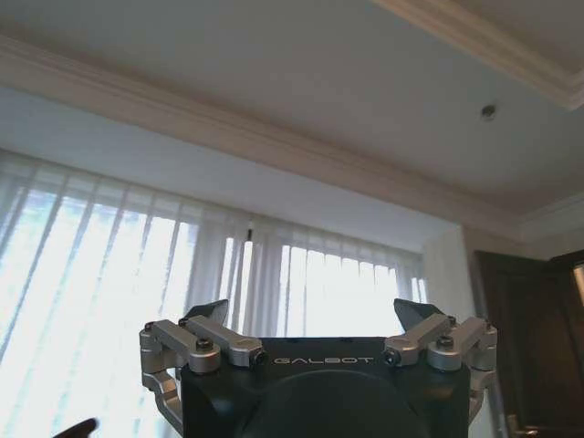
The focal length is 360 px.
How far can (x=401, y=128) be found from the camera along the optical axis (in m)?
2.076

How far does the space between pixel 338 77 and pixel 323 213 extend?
1.113 meters

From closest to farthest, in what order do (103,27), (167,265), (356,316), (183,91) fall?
(103,27)
(183,91)
(167,265)
(356,316)

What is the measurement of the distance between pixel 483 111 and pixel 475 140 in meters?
0.268

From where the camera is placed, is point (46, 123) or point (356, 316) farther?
point (356, 316)

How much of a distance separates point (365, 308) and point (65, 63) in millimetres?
2691

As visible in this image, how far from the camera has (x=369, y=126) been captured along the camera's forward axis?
2079 mm

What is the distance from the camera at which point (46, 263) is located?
218.8 centimetres

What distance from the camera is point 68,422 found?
1955 mm

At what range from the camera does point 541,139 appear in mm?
2070

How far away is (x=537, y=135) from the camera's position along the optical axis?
2.048m

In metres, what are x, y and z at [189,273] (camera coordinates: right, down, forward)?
(-0.742, 0.355, 2.554)

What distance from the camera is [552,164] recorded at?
2284 millimetres

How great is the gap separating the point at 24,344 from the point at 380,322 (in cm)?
253.7

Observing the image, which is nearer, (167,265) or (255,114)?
(255,114)

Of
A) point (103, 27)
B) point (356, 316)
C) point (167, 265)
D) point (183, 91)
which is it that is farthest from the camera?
point (356, 316)

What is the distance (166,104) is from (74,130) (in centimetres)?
51.9

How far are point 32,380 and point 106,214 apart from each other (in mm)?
1052

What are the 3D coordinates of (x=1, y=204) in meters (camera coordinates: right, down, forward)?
(-1.806, -0.115, 2.201)

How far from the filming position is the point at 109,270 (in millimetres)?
2328

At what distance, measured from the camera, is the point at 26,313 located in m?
2.053

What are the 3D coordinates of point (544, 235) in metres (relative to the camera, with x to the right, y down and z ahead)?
(1.929, 0.096, 2.747)

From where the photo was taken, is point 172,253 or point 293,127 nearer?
point 293,127
